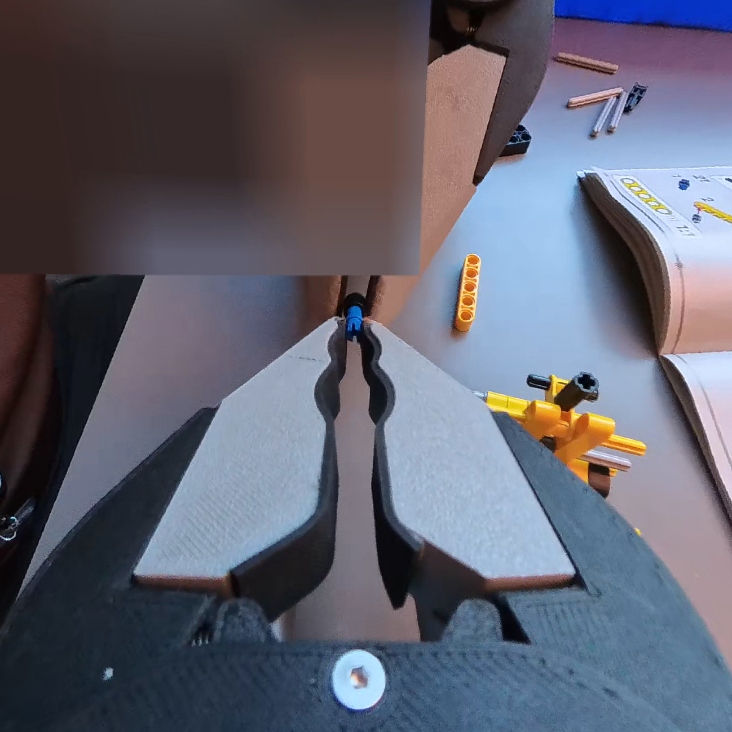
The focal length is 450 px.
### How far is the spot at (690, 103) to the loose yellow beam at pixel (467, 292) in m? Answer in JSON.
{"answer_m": 0.229}

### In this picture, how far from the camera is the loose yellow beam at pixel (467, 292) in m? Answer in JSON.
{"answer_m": 0.206}

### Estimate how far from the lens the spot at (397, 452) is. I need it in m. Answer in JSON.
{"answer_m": 0.086}

